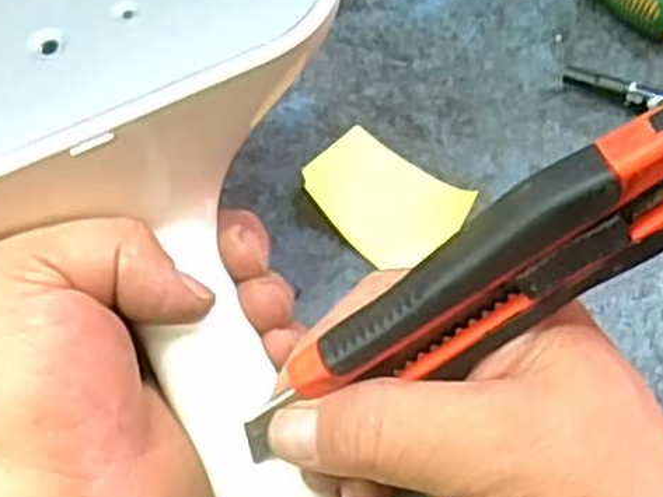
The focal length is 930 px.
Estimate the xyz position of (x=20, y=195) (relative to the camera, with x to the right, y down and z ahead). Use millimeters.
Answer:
(-81, -13, 258)

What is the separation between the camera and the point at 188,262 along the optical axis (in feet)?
0.948

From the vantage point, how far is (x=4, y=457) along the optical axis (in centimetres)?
23.6

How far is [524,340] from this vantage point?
248 millimetres

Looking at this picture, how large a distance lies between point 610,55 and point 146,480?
10.38 inches

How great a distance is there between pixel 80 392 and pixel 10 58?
94 millimetres

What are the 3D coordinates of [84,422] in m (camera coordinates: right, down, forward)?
(-0.063, 0.045, 0.244)

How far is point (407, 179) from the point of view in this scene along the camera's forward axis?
1.177ft

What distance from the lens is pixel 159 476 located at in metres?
0.256

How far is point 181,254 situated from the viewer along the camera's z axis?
0.289 m

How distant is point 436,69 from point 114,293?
0.190m

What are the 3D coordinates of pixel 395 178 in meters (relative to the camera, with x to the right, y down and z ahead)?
(0.026, -0.026, 0.359)

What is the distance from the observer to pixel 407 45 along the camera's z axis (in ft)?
1.321

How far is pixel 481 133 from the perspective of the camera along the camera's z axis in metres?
0.378

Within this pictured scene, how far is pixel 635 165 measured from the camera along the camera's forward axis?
21.9cm
